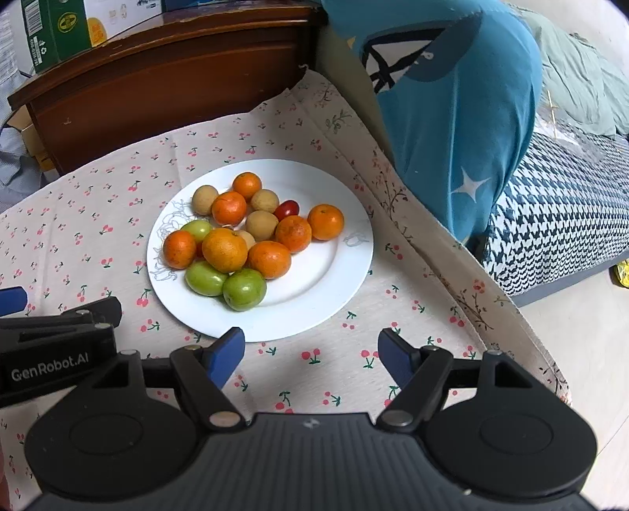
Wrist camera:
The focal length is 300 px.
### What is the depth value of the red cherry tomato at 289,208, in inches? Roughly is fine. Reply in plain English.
Looking through the camera, the red cherry tomato at 289,208 is about 10in away.

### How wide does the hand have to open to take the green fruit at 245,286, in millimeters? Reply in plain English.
The real-world width of the green fruit at 245,286 is close to 32mm.

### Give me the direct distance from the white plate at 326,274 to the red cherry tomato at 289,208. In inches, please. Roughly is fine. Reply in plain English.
The direct distance between the white plate at 326,274 and the red cherry tomato at 289,208 works out to 3in.

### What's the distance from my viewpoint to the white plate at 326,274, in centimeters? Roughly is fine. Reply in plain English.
In this image, the depth of the white plate at 326,274 is roughly 24cm.

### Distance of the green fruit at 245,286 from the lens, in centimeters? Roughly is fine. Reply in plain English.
The estimated depth of the green fruit at 245,286 from the camera is 20cm.

